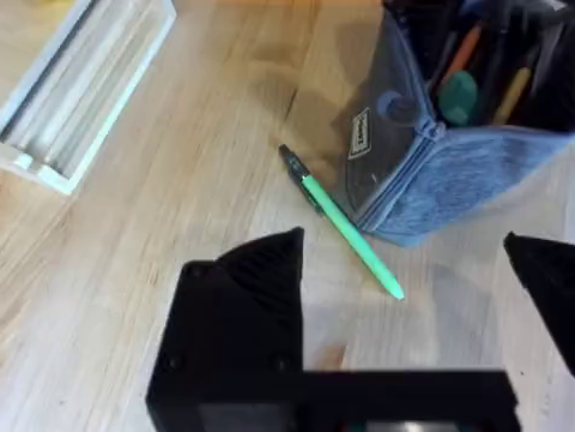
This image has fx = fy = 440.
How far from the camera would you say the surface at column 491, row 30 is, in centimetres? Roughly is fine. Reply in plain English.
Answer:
From where the picture was taken, the surface at column 491, row 30 is about 33cm away.
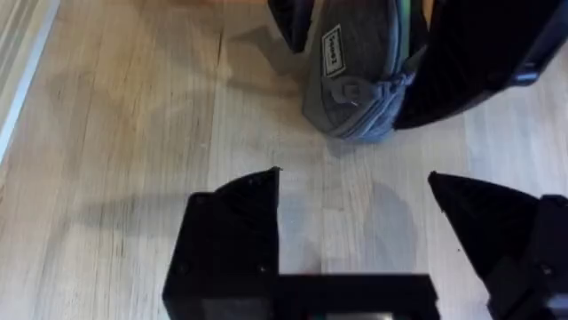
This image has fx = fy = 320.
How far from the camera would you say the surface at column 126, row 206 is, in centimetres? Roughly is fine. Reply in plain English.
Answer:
From where the picture was taken, the surface at column 126, row 206 is about 23cm away.
